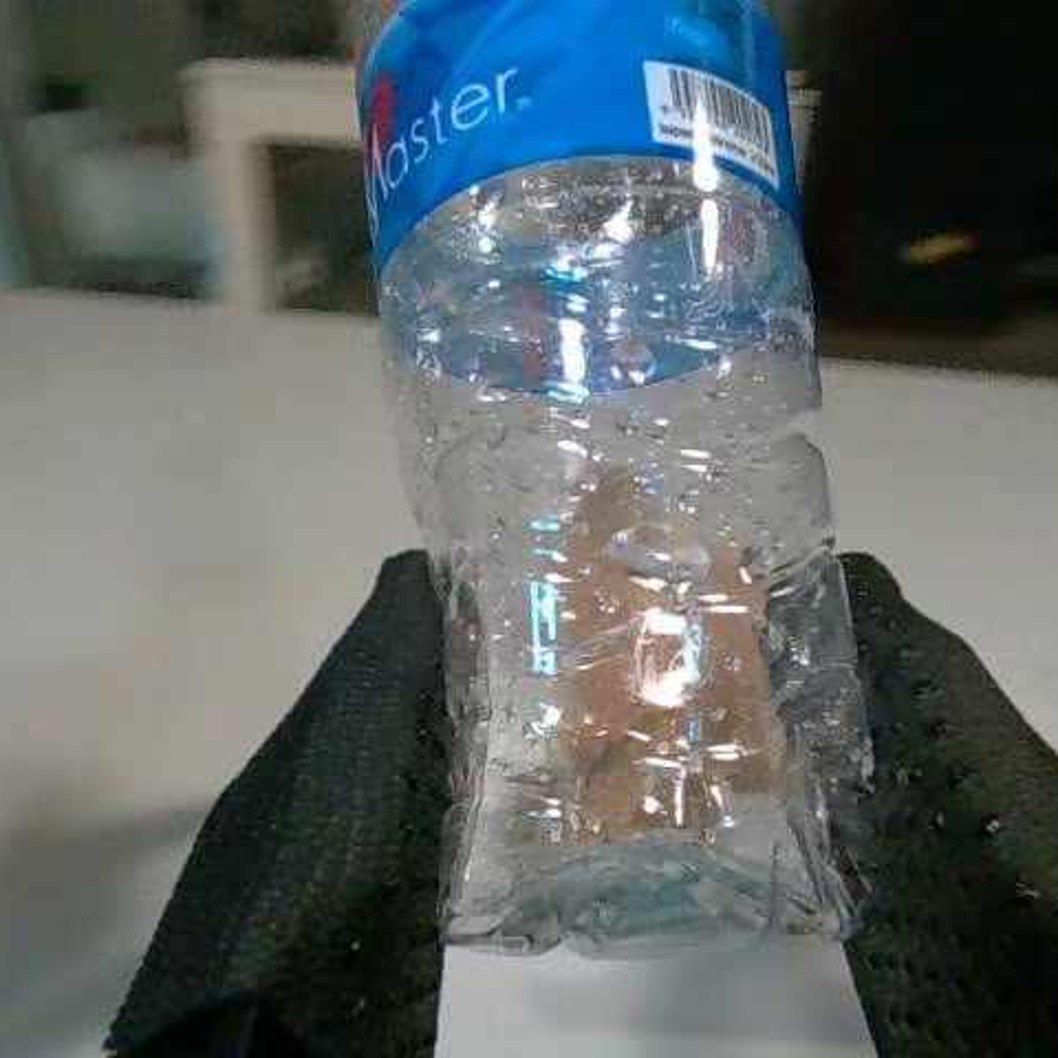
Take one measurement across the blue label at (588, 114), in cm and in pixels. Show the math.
Actual span ≈ 4.6 cm
Edges: (364, 138), (785, 94)
Apparent span = √((785 − 364)² + (138 − 94)²) = 423 px
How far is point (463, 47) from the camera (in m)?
0.09
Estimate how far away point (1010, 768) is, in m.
0.06
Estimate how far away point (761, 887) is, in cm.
7.3
